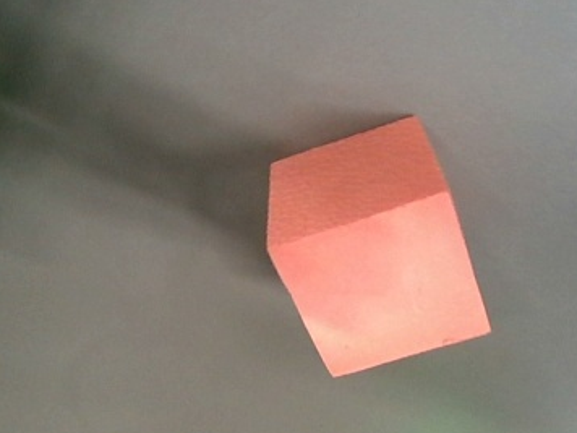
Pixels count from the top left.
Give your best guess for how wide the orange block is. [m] 0.057 m
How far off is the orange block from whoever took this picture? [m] 0.192 m
